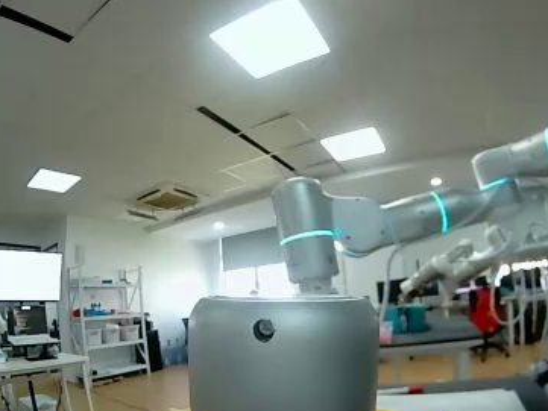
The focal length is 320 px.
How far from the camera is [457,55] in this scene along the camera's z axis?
1.994m

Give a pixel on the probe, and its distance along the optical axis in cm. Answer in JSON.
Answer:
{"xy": [283, 370], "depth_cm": 6.9}

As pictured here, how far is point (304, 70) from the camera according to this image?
2.313 meters

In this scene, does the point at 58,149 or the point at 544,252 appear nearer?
the point at 544,252

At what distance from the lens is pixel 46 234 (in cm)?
462.6

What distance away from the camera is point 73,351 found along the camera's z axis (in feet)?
12.255

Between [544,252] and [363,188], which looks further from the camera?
[363,188]

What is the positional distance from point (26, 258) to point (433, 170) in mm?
4444

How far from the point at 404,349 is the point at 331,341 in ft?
5.081

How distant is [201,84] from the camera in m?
2.350

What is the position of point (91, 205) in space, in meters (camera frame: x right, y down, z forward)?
(-2.706, -0.125, 4.273)

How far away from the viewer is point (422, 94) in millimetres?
2551

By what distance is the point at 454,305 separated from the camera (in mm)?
4109

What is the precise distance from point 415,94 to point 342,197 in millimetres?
2464

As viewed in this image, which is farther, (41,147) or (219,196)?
(219,196)

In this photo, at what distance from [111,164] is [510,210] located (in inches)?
141.38

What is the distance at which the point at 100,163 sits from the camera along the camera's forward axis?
3191 mm

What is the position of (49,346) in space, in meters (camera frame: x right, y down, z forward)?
(-1.549, 0.848, 1.631)
